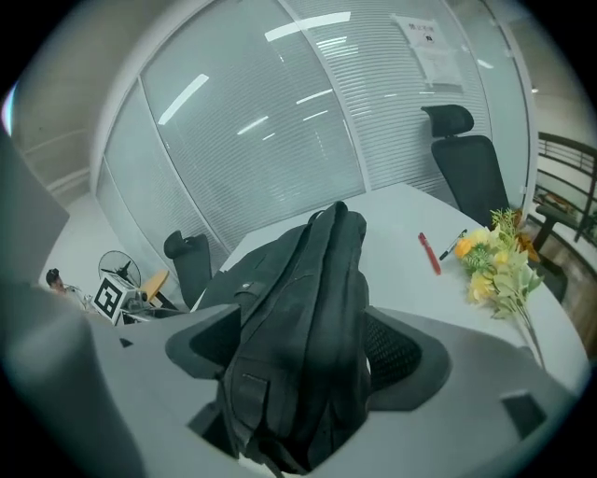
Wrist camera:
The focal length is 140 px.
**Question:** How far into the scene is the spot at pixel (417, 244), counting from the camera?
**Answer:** 31.1 centimetres

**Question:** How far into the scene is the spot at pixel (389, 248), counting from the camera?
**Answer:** 34.9 centimetres

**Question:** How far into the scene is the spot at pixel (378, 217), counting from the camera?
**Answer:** 48.7 centimetres

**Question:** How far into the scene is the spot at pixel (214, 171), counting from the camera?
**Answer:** 73.3 centimetres

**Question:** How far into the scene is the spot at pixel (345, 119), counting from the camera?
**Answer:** 53.6 centimetres

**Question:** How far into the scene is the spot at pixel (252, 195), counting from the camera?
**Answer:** 79.9 centimetres

